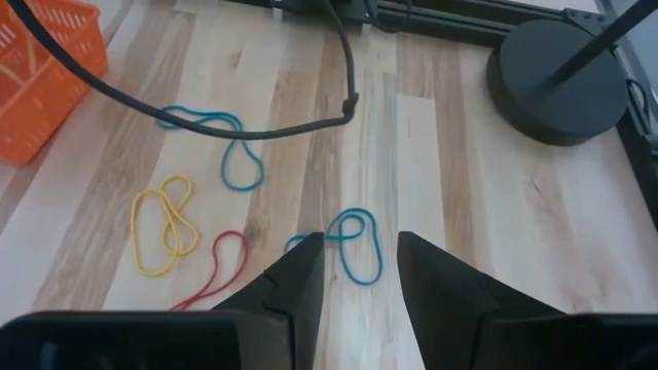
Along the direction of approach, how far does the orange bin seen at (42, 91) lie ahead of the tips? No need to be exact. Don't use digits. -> seventeen centimetres
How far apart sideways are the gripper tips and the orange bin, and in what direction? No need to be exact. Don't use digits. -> twenty-four centimetres left
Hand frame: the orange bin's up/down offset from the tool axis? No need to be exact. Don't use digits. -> four centimetres up
